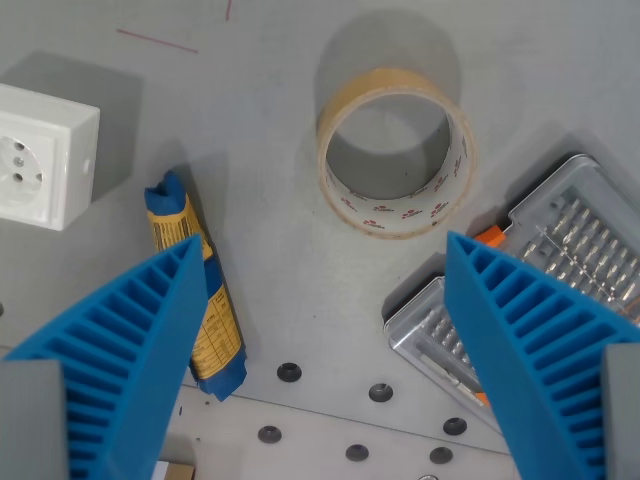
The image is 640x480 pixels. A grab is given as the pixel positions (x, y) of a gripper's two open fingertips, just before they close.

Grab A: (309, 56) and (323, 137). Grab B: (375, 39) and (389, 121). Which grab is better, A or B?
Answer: B

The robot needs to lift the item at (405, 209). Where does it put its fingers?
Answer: [[431, 133], [480, 113]]

